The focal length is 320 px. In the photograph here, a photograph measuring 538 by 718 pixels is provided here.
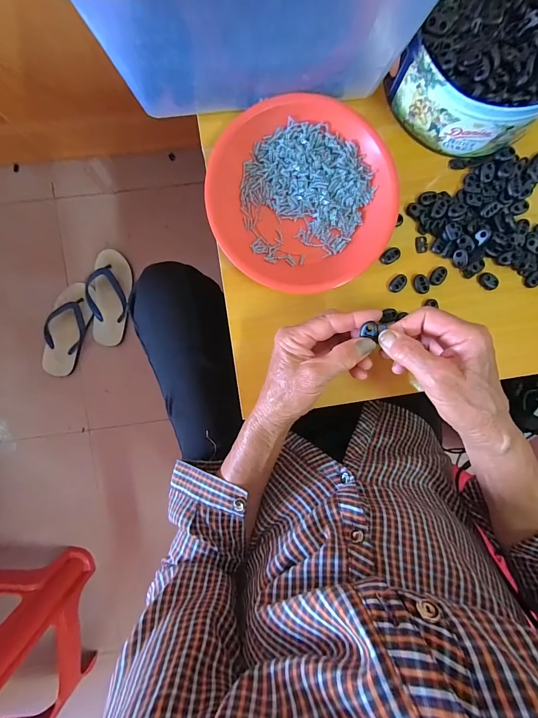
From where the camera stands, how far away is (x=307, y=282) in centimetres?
34.4

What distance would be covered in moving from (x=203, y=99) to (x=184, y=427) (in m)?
0.381

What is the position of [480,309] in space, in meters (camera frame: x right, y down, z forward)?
(0.240, -0.056, 0.367)

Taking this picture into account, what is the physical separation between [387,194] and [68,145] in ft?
2.510

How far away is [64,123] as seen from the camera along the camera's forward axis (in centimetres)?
68.0

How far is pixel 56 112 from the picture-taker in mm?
650

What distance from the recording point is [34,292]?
80.2 cm

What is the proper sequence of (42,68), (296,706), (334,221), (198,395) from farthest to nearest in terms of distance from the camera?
1. (42,68)
2. (198,395)
3. (334,221)
4. (296,706)

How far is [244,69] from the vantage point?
12.37 inches

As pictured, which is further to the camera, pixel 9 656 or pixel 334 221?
pixel 9 656

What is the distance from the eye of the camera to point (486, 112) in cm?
29.9

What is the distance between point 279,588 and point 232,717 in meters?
0.099

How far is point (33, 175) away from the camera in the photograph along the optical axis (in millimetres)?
791

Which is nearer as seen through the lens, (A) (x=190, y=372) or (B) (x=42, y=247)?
(A) (x=190, y=372)

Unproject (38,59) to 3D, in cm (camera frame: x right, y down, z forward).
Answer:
(-38.1, -49.3, 53.4)

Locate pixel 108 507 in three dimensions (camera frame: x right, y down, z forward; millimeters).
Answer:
(-419, 387, 843)

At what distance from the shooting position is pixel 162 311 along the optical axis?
1.507 feet

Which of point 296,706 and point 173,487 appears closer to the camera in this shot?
point 296,706

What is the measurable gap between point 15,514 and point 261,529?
814mm

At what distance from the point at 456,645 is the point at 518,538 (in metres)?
0.185

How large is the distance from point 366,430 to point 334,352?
0.170m

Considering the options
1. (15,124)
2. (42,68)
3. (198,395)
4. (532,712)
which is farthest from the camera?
(15,124)

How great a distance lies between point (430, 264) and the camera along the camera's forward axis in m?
0.365
